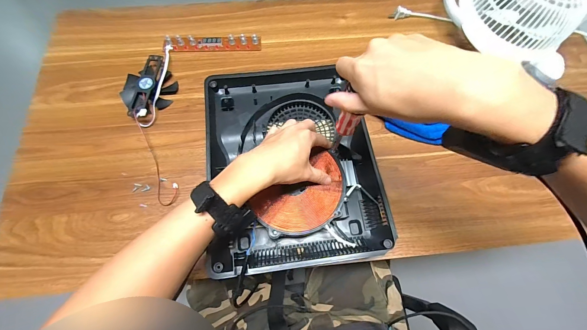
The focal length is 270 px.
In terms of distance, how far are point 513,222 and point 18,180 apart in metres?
0.850

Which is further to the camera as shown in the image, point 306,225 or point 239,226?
point 239,226

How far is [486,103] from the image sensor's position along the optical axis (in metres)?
0.190

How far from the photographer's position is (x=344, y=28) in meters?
0.620

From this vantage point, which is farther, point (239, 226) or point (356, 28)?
point (356, 28)

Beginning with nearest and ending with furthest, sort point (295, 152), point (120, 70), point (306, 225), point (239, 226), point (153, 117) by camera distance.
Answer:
point (295, 152) < point (306, 225) < point (239, 226) < point (153, 117) < point (120, 70)

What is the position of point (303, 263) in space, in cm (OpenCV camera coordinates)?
(1.4, 13.9, 37.6)

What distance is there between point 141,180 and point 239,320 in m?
0.332

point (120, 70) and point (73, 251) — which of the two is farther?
point (120, 70)

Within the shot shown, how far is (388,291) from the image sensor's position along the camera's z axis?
56.6cm

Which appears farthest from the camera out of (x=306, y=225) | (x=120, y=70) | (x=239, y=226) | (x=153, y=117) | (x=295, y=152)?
(x=120, y=70)

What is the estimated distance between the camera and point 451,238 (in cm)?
44.6

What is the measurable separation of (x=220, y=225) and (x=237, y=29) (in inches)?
19.23

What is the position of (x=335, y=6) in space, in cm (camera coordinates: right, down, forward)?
(10.0, -38.1, 64.0)

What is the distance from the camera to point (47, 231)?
43.4 cm

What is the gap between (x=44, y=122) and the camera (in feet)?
1.641

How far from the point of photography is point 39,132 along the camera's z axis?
0.497 m

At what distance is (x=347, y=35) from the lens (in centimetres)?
59.7

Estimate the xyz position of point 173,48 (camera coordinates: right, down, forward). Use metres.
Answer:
(-0.254, -0.249, 0.568)

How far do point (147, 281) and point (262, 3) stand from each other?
2.105ft

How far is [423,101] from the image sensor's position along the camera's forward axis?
0.696 ft

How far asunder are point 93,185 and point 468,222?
652 mm

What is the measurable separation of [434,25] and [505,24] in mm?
147
